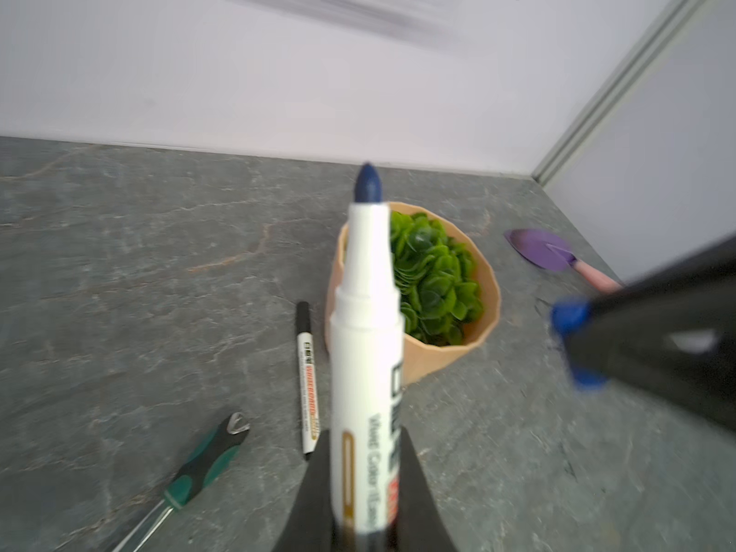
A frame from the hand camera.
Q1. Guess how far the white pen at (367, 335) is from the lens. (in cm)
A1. 4.9 cm

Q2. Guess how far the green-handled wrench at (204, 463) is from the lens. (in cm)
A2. 21.5 cm

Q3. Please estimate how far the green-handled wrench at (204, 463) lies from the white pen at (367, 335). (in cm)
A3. 23.3 cm

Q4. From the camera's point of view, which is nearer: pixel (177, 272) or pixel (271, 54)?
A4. Pixel (177, 272)

